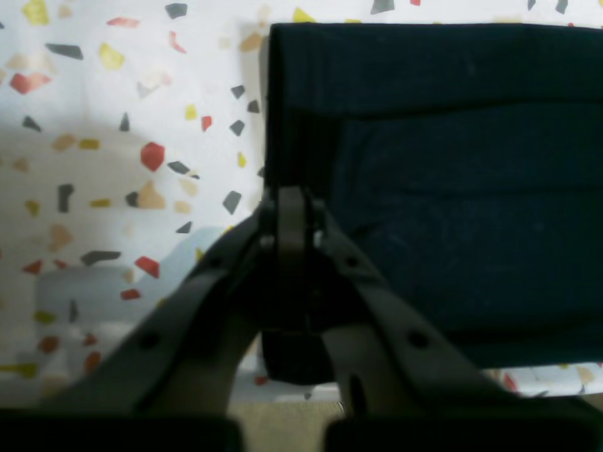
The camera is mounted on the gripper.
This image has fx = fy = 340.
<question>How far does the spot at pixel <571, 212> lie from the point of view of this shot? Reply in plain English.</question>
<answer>It's roughly 20.4 centimetres from the lens.</answer>
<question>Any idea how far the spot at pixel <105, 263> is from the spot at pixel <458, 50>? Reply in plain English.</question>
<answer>It's about 21.8 centimetres.</answer>
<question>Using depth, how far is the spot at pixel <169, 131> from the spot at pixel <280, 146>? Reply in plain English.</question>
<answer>Roughly 5.8 centimetres.</answer>
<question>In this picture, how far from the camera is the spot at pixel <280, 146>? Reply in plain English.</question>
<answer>Approximately 17.7 centimetres.</answer>
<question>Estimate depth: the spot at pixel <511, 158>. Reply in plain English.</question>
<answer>19.4 centimetres.</answer>
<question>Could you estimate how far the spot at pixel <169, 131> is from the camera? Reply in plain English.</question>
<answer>17.5 centimetres.</answer>
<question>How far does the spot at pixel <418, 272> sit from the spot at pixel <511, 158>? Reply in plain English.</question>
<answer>The distance is about 8.1 centimetres.</answer>
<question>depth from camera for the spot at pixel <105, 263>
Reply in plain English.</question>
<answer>Somewhere near 17.7 centimetres.</answer>
